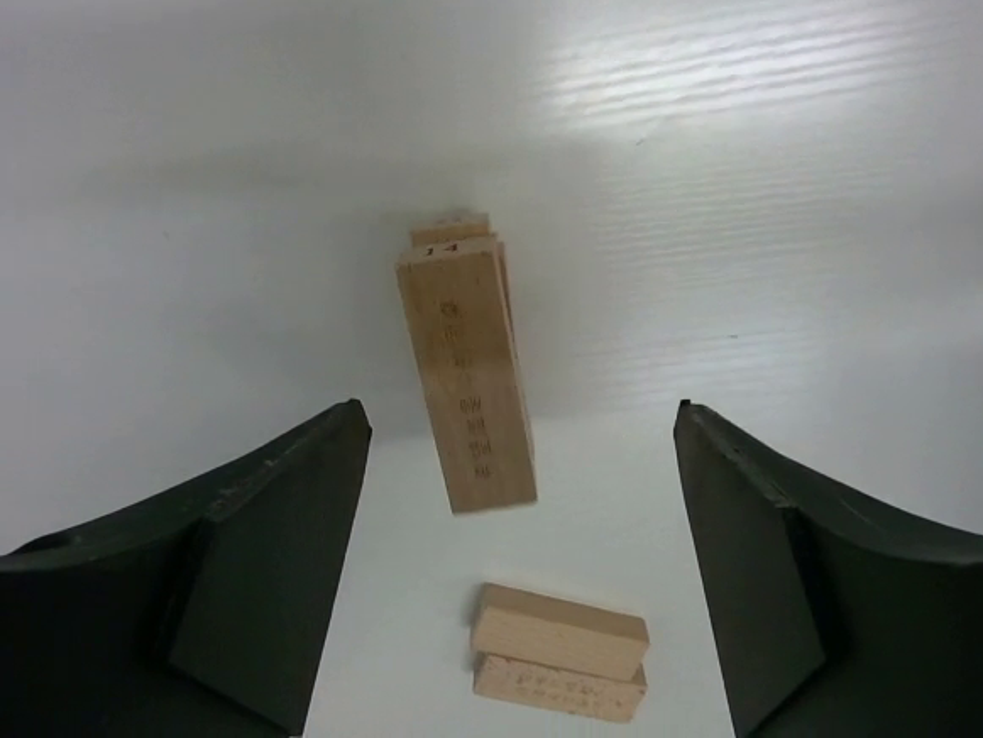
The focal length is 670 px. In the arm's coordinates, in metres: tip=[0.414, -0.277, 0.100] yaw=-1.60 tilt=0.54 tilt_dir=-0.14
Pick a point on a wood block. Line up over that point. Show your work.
Wood block: at (525, 627)
Going straight down, the gripper lands at: (515, 372)
Gap right in the image ≈ 0.002 m
Gap up in the image ≈ -0.142 m
Image right, in the arm's axes = (cos(yaw), sin(yaw)) = (cos(-1.60), sin(-1.60)) = (-0.029, -1.000)
Image up, in the arm's axes = (-sin(yaw), cos(yaw)) = (1.000, -0.029)
Move = gap right × image right + gap up × image up = 0.002 × (-0.029, -1.000) + (-0.142) × (1.000, -0.029) = (-0.142, 0.002) m
Target = tip + move = (0.414, -0.277) + (-0.142, 0.002) = (0.272, -0.275) m
Distance to move = √((-0.142)² + 0.002²) = 0.142 m
Lined up to begin with (within 0.02 m)? 0.142 ≥ 0.02, so no
